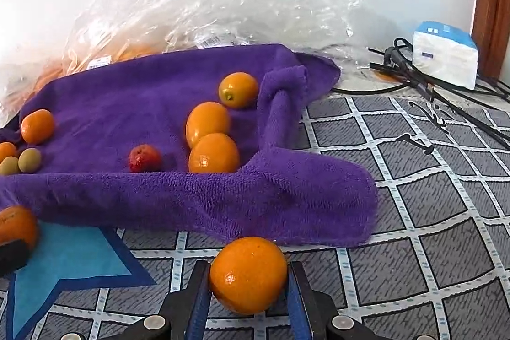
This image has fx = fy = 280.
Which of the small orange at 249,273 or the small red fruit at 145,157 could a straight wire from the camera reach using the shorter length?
the small orange
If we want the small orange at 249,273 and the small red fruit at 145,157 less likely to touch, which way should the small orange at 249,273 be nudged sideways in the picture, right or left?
right
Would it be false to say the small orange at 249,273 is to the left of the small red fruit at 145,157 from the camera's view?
yes
